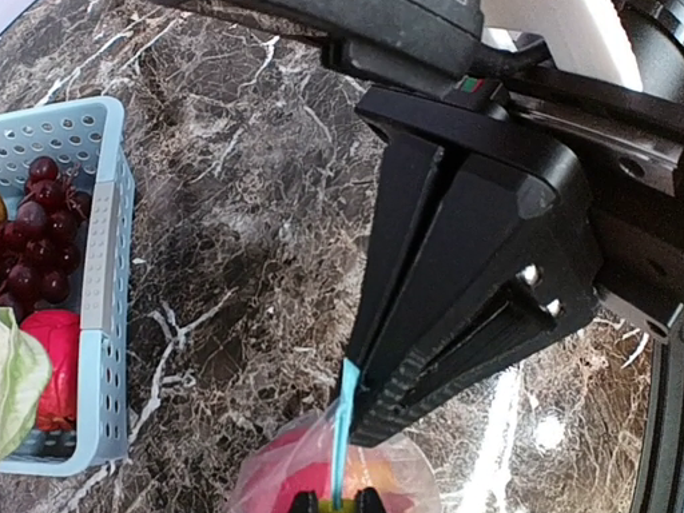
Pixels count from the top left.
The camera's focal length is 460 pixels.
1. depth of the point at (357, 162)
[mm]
Approximately 337 millimetres
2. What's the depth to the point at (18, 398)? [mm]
Approximately 139 millimetres
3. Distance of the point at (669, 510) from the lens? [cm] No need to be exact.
Approximately 24 centimetres
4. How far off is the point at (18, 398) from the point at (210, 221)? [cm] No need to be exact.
Approximately 18 centimetres
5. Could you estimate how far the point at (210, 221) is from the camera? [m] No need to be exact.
Approximately 0.30 metres
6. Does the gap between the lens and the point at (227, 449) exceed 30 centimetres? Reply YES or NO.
NO
